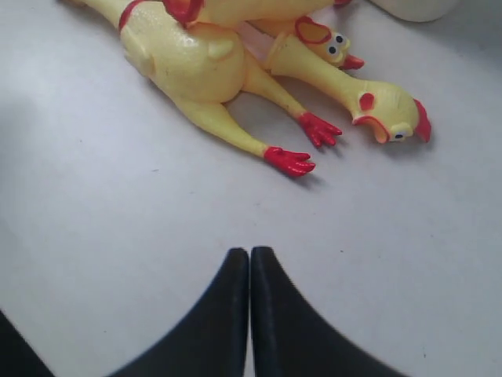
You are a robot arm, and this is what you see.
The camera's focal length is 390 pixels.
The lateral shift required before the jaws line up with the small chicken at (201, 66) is 37 mm left.
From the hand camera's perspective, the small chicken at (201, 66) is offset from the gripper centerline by 42 mm up.
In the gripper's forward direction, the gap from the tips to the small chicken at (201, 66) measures 228 mm.
